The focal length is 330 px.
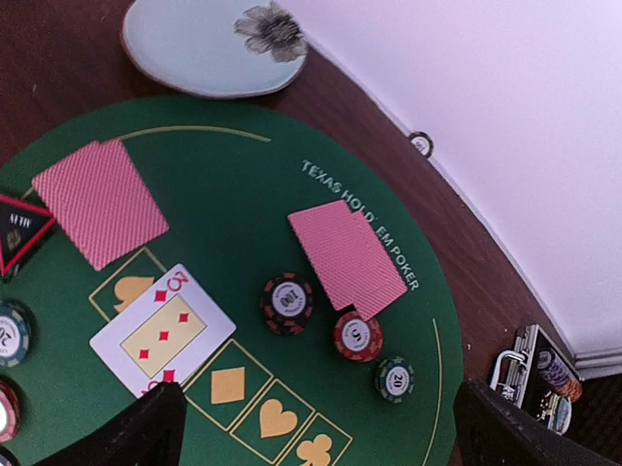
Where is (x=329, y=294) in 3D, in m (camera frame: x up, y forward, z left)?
(-0.050, 0.256, -0.011)

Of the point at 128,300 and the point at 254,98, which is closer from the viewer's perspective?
the point at 128,300

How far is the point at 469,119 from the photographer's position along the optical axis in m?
0.361

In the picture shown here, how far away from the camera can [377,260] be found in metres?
0.295

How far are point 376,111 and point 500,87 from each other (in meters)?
0.153

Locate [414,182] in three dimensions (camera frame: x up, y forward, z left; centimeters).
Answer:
(5.6, 36.7, -11.4)

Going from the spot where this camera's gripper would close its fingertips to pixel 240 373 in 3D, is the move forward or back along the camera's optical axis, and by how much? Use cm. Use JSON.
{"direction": "forward", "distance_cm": 12.5}

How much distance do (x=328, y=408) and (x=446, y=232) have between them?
23.9cm

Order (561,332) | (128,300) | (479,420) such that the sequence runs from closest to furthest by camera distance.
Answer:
(479,420), (128,300), (561,332)

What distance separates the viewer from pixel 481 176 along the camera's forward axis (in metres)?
0.402

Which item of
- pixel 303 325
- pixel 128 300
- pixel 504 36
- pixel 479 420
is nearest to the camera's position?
pixel 479 420

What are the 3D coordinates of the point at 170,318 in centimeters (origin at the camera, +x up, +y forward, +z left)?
(-6.1, 20.7, 10.0)

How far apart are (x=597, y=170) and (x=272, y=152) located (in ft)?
1.233

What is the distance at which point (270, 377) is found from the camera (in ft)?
0.740

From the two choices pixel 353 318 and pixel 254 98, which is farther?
pixel 254 98

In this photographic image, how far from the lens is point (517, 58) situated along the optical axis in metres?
0.276

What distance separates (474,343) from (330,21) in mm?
433

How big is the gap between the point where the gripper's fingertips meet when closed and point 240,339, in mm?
146

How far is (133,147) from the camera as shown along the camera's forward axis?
22.9cm

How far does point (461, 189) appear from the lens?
0.429 meters

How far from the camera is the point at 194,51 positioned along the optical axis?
0.916 ft

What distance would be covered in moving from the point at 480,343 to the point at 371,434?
18.1 cm

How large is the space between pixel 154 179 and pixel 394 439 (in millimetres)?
301

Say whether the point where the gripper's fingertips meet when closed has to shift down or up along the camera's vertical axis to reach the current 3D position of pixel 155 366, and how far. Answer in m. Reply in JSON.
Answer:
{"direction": "down", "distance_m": 0.037}

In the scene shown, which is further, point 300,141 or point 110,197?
point 300,141

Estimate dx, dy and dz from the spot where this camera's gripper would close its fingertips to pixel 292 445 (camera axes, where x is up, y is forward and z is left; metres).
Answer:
(-0.109, 0.122, 0.020)

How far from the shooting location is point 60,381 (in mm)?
156
